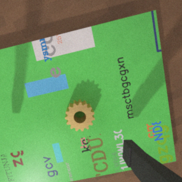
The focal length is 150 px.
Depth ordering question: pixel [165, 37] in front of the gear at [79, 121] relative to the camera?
nope
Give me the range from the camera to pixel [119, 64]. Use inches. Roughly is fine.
6 in from the camera.
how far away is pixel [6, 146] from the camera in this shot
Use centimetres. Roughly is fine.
Roughly 14 cm.
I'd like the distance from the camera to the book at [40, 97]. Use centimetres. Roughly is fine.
14 cm from the camera.
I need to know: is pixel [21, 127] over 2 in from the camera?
yep
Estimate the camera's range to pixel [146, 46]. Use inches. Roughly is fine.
I'd estimate 6 in.
